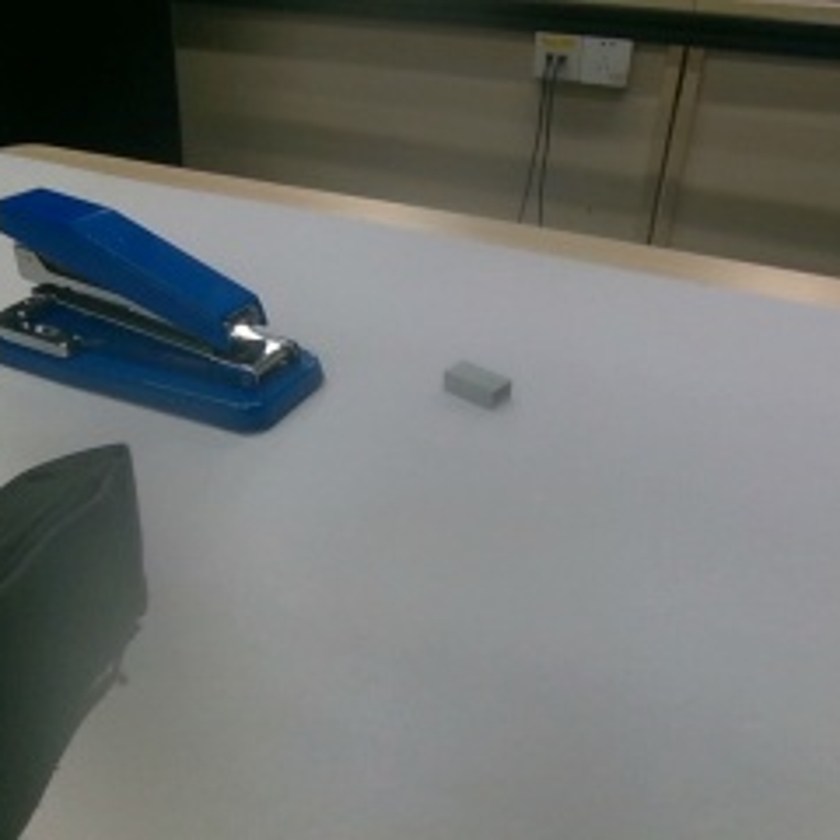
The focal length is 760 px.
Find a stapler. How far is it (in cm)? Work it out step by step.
Position in the image: (134, 323)
Edge pixels: (126, 398), (174, 245)
Size in pixels = √((174 - 126)² + (398 - 245)²) = 160 px
True size ≈ 5.9 cm
Depth = focal length · true size / size in pixels = 760 · 5.9 / 160 = 28.0 cm
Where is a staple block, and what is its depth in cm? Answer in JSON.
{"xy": [470, 383], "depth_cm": 28.6}
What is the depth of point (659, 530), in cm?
22.9
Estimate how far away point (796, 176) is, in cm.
134.7
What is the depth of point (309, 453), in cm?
25.8
